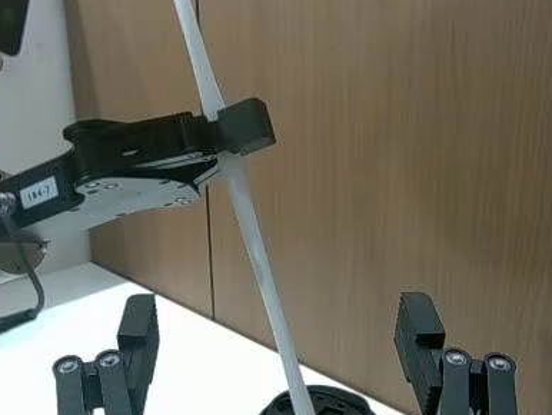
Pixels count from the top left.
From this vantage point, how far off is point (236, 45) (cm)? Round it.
I'd estimate 62 cm.

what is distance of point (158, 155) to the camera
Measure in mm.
I'd estimate 265 mm.

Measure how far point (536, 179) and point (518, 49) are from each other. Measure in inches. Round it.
That's roughly 4 in.

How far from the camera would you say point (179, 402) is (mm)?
It's roughly 589 mm from the lens.

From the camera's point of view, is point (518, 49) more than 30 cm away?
Yes

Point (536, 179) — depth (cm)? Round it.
Looks like 43 cm.

